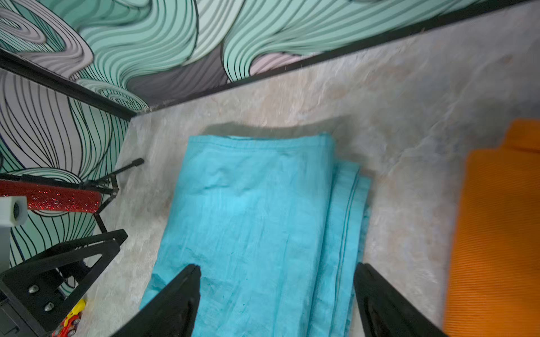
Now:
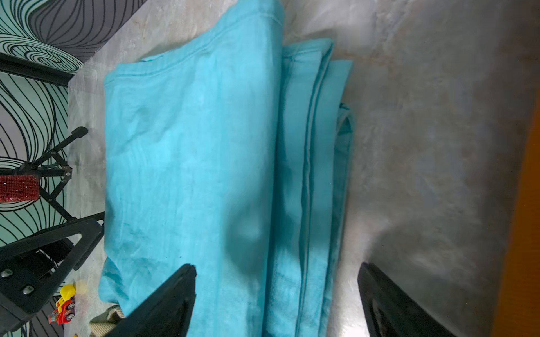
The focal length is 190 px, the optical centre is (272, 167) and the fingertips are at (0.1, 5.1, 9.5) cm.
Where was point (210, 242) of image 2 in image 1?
[272, 271]
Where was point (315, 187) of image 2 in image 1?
[346, 249]
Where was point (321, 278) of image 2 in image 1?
[346, 305]
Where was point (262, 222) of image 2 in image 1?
[315, 262]
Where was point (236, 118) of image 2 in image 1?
[304, 198]
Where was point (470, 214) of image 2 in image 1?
[431, 276]
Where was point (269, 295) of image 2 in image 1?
[311, 313]
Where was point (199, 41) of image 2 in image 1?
[280, 143]
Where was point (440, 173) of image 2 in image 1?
[416, 251]
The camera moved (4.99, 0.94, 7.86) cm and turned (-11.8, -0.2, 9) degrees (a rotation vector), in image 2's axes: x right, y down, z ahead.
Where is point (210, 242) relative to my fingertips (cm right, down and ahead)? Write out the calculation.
In image 1: (272, 271)
Lens distortion: small
With the camera's turn undone = (272, 271) rotated by (11.8, 0.2, -9) degrees = (285, 224)
Disparity in x = 285 − 210 = 75 px
Pixels from centre = 285 − 272 = 13 px
Depth = (focal length × move right − pixels from centre × move ahead) ÷ disparity = (190 × 4.99 − 13 × 7.86) ÷ 75 = (948.1 − 102.18) ÷ 75 = 845.92 ÷ 75 = 11.3 cm
Right of the camera ≈ -3.7 cm
Down from the camera ≈ 4.2 cm
From the fingertips = (right, down, depth) − fingertips = (-3.7, 4.2, 11.3) − (0.1, 5.1, 9.5) = (-3.8, -0.9, 1.8) cm
Between the fingers? no
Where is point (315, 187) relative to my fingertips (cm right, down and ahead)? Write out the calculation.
In image 1: (346, 249)
Lens distortion: small
With the camera's turn undone = (346, 249) rotated by (11.8, 0.2, -9) degrees = (351, 194)
Disparity in x = 351 − 315 = 36 px
Pixels from centre = 351 − 272 = 79 px
Depth = (focal length × move right − pixels from centre × move ahead) ÷ disparity = (190 × 4.99 − 79 × 7.86) ÷ 36 = (948.1 − 620.94) ÷ 36 = 327.16 ÷ 36 = 9.1 cm
Right of the camera = (x − centre x) × depth ÷ focal length = (315 − 272) × 9.1 ÷ 190 = 2.1 cm
Down from the camera = (y − centre y) × depth ÷ focal length = (187 − 167) × 9.1 ÷ 190 = 1.0 cm
From the fingertips = (right, down, depth) − fingertips = (2.1, 1.0, 9.1) − (0.1, 5.1, 9.5) = (2.0, -4.1, -0.4) cm
Between the fingers? no
